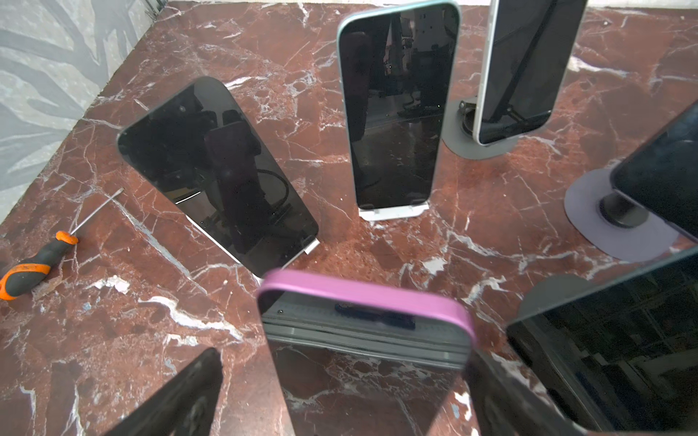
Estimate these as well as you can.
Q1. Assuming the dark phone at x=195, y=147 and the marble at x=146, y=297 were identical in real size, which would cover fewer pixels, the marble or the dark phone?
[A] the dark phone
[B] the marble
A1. [B]

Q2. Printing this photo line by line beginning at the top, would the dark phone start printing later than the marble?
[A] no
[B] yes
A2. [A]

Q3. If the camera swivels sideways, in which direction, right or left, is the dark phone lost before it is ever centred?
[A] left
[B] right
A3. [B]

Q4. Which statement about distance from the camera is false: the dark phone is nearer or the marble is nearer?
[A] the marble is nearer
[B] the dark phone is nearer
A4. [A]

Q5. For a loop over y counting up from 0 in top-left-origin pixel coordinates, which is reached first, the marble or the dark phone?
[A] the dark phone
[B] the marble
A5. [A]

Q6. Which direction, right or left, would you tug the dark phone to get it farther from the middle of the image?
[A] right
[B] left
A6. [B]

